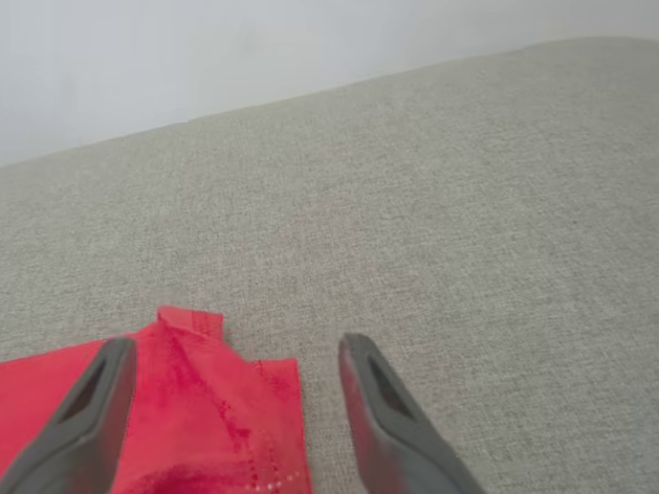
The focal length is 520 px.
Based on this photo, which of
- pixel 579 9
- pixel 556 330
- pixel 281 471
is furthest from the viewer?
pixel 579 9

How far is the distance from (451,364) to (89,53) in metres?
0.476

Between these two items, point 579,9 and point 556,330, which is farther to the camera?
point 579,9

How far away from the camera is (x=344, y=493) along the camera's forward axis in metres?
0.145

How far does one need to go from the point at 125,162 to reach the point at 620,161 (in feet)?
0.912

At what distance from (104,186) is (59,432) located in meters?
0.259

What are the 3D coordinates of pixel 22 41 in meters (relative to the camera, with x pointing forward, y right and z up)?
(0.480, -0.289, 0.196)

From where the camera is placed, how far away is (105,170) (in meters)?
0.331

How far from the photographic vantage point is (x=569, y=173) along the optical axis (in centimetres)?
26.0

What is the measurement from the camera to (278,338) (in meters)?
0.191

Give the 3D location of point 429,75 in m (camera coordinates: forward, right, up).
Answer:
(0.388, 0.066, 0.115)

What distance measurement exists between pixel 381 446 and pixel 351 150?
23.5cm

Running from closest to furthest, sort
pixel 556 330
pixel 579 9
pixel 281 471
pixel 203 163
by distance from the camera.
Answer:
1. pixel 281 471
2. pixel 556 330
3. pixel 203 163
4. pixel 579 9

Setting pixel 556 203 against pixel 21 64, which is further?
pixel 21 64

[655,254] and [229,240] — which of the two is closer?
[655,254]

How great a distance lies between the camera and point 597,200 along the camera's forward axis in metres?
0.241

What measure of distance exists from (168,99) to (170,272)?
0.358 m

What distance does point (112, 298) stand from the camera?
21.5cm

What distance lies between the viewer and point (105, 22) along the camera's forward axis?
1.593ft

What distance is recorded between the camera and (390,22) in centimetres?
52.8

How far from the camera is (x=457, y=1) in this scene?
0.529 m

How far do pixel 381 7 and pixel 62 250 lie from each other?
391 millimetres

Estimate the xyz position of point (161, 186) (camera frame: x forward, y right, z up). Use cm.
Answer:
(29.4, -9.6, 3.5)
